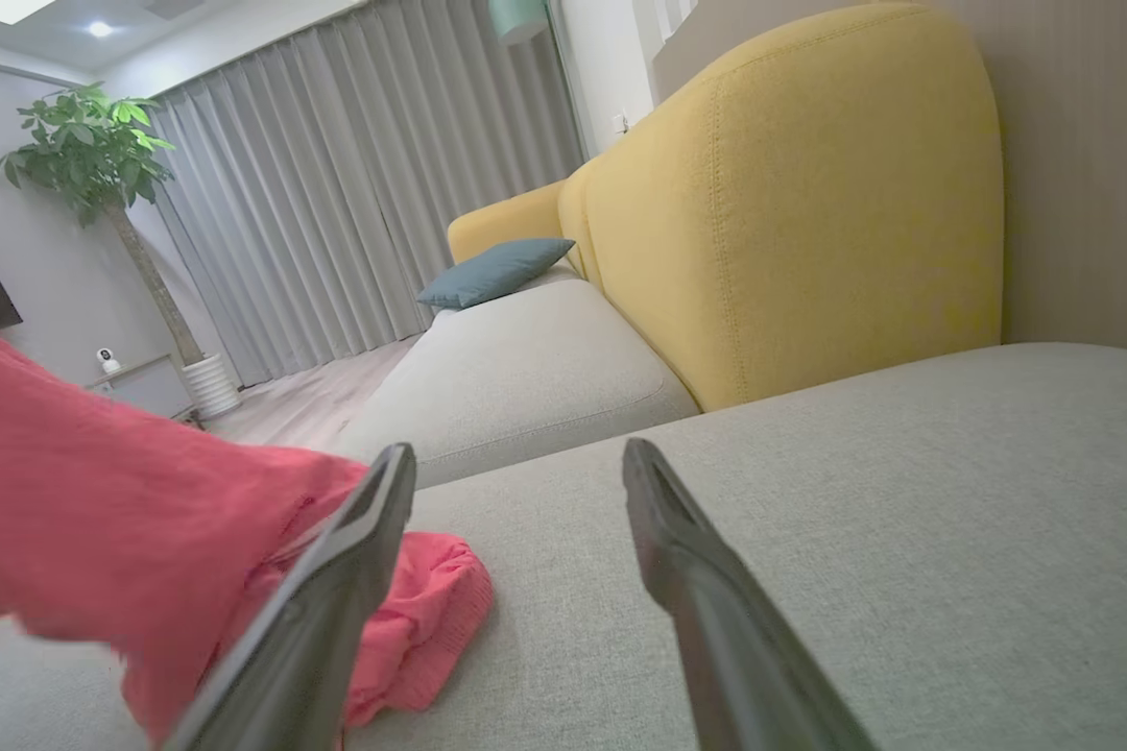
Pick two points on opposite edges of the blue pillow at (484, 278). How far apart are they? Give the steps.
Actual size ≈ 51.4 cm
Endpoints: (430, 305), (563, 239)
Apparent size = √((563 − 430)² + (305 − 239)²) = 148 px
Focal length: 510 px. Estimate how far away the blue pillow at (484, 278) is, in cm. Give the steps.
Distance from the camera = focal length × actual size ÷ apparent size = 510 × 51.4 ÷ 148 = 177.1 cm
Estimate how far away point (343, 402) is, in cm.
255.2
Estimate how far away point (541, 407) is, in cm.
67.2
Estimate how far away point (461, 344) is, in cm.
110.8
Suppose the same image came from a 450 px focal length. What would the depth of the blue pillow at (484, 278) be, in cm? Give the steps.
Distance from the camera = focal length × actual size ÷ apparent size = 450 × 51.4 ÷ 148 = 156.3 cm
